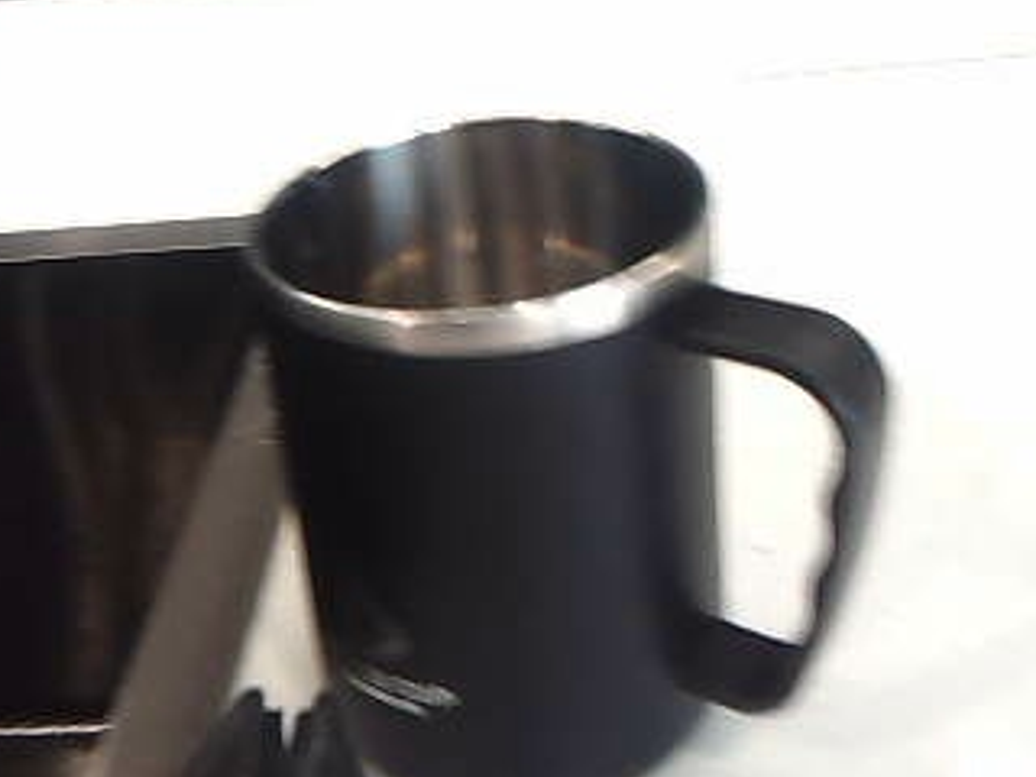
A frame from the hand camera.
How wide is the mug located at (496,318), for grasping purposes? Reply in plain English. I'd put it at 0.103 meters.
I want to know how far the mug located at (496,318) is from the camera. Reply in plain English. 0.228 meters, roughly.
